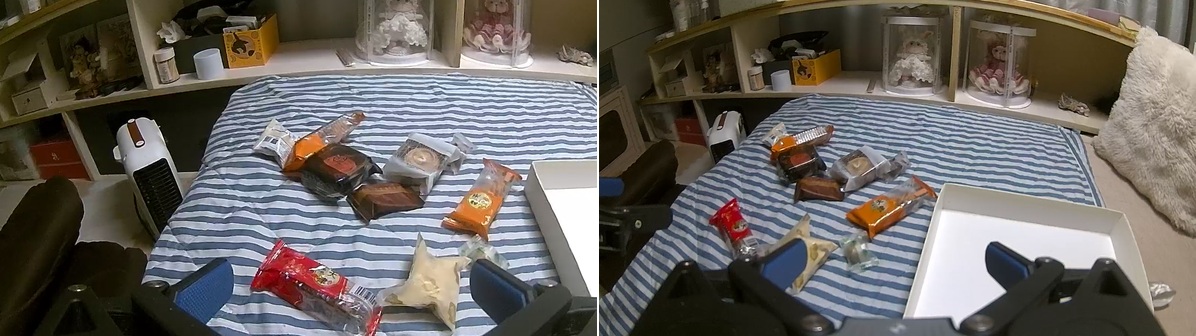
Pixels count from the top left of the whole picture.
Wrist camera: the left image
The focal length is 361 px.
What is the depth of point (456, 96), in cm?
64.5
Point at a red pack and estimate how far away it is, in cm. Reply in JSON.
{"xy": [314, 284], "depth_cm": 32.4}
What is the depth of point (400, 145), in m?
0.538
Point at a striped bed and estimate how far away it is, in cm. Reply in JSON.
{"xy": [449, 111], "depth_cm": 60.6}
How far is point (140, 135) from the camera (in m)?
0.635
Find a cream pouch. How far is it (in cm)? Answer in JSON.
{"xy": [430, 282], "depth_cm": 32.0}
